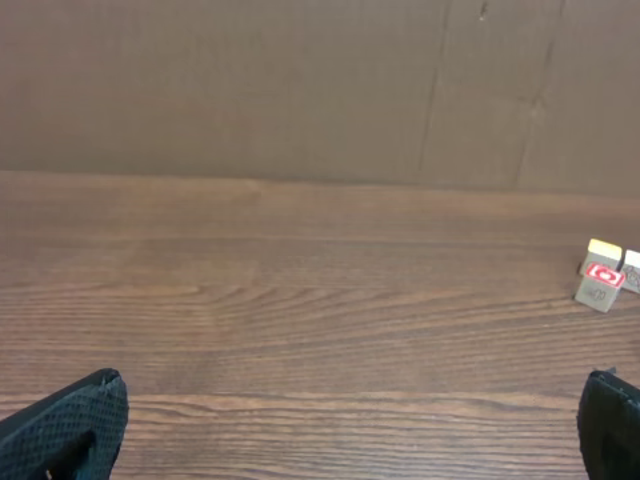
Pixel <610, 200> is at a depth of 0.607 m.
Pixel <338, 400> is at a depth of 0.293 m.
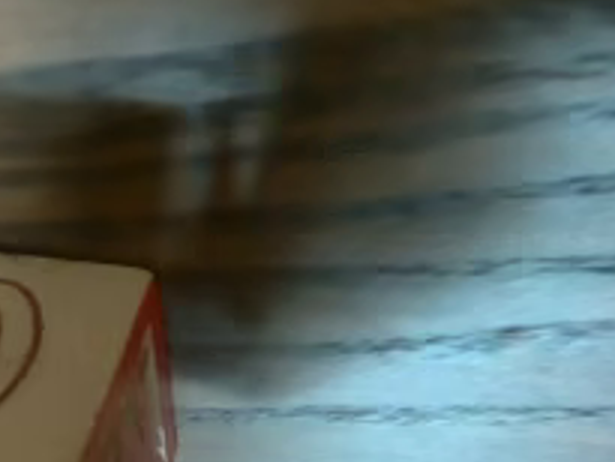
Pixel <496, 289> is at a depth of 0.091 m.
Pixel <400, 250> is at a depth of 0.090 m.
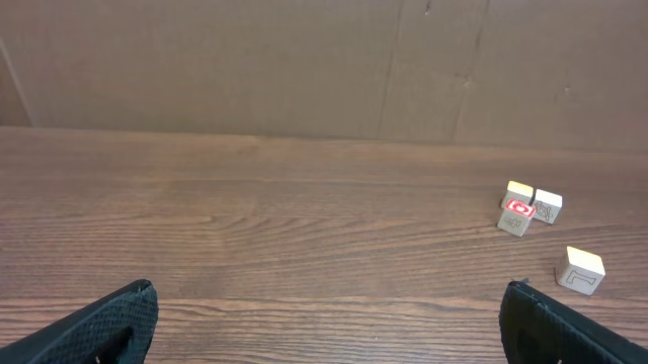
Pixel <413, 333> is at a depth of 0.275 m.
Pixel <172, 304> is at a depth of 0.281 m.
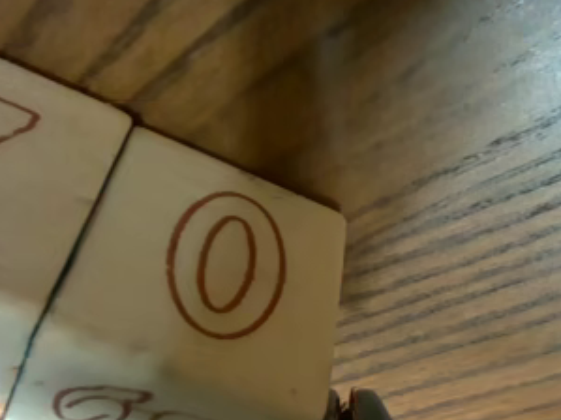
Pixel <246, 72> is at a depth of 0.070 m.
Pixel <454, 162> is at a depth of 0.074 m.
